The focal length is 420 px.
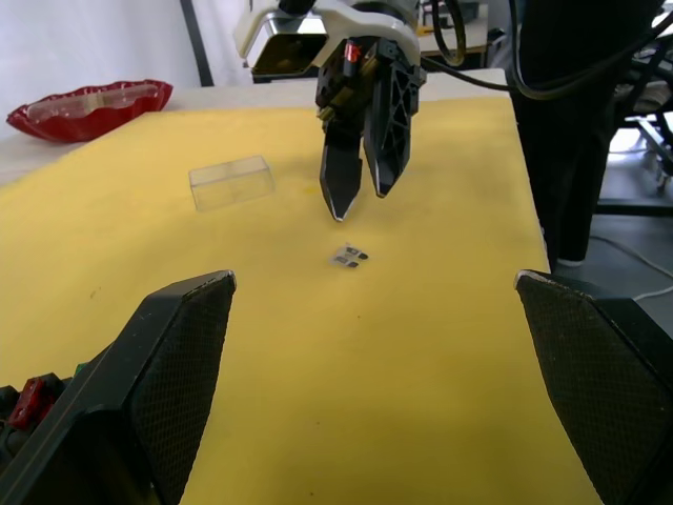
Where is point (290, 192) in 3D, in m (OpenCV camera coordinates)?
(-0.038, -0.048, 0.342)

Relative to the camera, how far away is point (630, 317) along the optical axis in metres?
0.070

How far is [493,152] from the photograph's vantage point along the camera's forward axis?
14.48 inches

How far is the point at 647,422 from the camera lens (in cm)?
6.2

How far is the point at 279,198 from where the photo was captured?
33.5 centimetres

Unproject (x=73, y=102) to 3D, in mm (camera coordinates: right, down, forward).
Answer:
(-424, -237, 664)

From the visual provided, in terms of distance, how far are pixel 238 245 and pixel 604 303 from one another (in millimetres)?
235

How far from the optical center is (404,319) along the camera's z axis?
201 mm

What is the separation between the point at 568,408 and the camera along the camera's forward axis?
8.1cm

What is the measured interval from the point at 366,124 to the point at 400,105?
24mm

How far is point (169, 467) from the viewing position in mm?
65

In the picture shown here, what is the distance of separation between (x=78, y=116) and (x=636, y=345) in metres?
0.767

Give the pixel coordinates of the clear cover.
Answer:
(232, 181)

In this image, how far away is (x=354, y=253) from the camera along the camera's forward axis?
254mm

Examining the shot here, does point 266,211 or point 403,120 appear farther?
point 266,211

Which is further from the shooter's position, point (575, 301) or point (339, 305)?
point (339, 305)

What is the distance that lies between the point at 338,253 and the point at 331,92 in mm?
103

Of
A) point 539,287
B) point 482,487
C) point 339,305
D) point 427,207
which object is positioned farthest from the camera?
point 427,207
